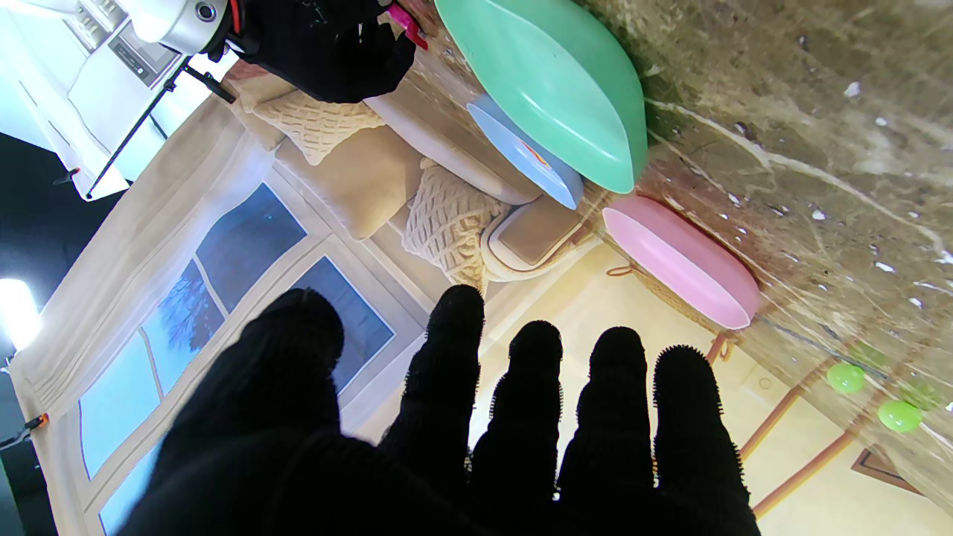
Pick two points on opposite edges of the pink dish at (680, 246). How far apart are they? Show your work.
True size: about 11.6 cm
Edges: (612, 205), (755, 312)
Size in pixels = sqrt((755 - 612)^2 + (312 - 205)^2) = 179 px
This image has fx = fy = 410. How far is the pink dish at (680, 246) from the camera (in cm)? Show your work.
Depth = focal length * true size / size in pixels = 410 * 11.6 / 179 = 26.6 cm
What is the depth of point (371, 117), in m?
0.843
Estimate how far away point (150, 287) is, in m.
0.835
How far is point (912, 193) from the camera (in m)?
0.117
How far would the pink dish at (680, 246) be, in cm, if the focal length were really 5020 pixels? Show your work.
Depth = focal length * true size / size in pixels = 5020 * 11.6 / 179 = 325.3 cm
